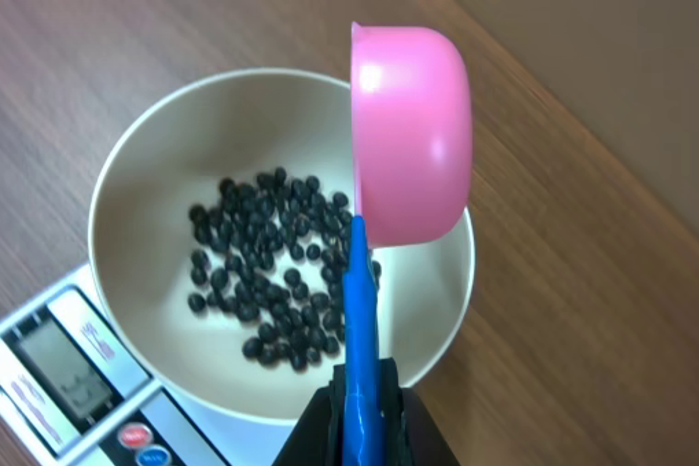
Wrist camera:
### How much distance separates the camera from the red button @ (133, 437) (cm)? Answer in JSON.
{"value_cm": 22.0}

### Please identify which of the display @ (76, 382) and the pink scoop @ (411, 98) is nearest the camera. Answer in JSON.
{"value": "pink scoop"}

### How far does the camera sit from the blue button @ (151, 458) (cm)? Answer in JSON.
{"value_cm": 21.9}

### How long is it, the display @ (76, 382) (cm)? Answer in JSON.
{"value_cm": 5.1}

